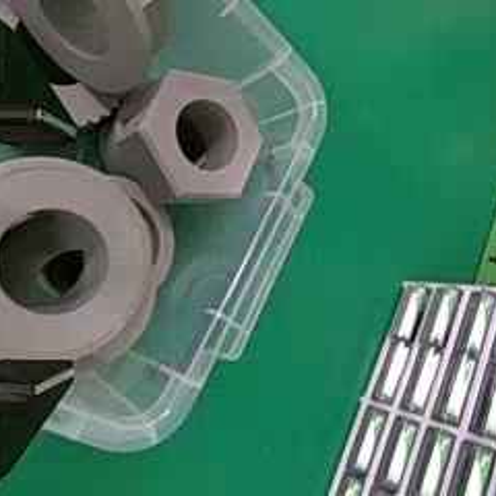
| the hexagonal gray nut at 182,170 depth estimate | 30 centimetres |
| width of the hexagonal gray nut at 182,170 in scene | 12 centimetres |
